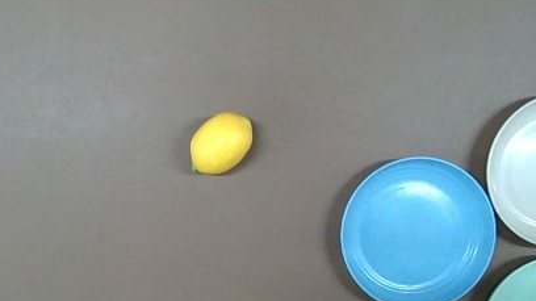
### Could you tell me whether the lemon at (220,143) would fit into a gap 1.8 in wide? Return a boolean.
false

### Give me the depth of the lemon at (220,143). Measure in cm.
About 60.8 cm from the camera.

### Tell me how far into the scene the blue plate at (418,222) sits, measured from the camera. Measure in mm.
About 662 mm.

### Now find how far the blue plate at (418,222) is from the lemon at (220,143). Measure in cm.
Around 28.2 cm, point to point.

